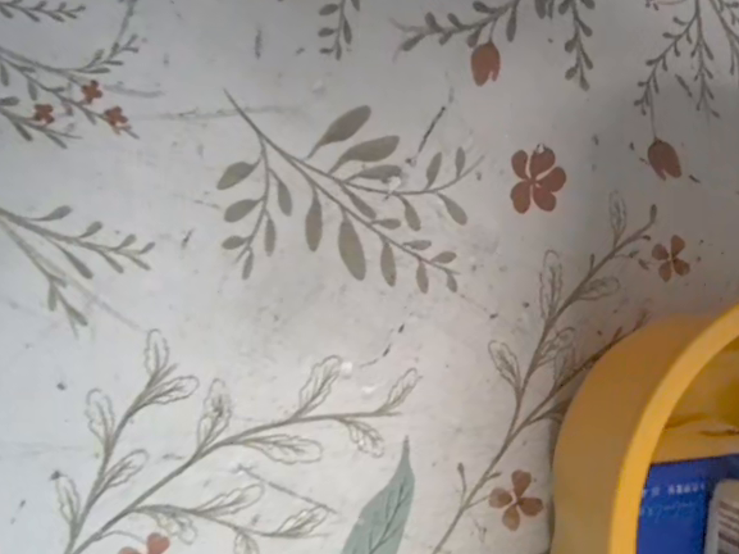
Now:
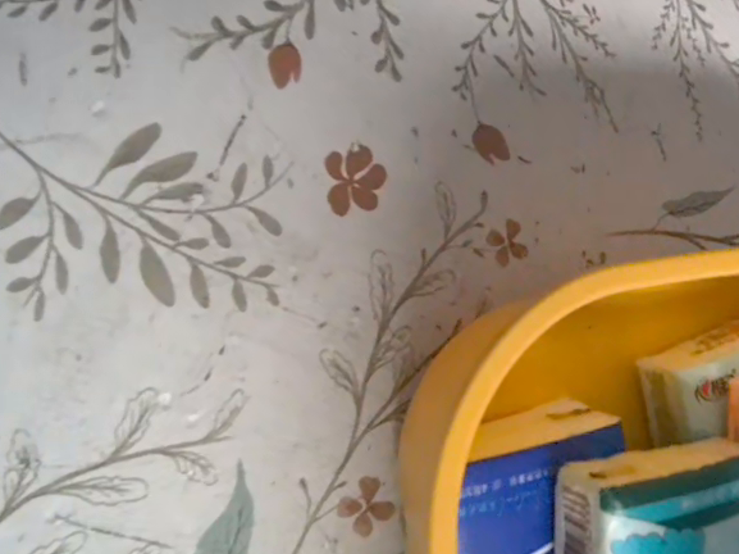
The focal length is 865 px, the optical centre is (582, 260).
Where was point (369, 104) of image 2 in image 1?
[557, 109]
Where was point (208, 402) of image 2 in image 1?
[384, 376]
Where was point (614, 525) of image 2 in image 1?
out of view
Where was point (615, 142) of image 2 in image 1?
out of view
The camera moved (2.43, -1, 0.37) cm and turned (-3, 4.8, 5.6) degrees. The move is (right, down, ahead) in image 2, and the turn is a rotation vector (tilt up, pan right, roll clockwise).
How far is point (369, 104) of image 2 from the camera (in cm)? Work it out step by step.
Match in image 1: (557, 109)
Lens distortion: small, but non-square pixels can throw off triangulation
Depth ≈ 21.9 cm
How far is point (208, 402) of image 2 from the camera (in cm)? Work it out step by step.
Match in image 1: (384, 376)
Lens distortion: small, but non-square pixels can throw off triangulation
Depth ≈ 20.2 cm
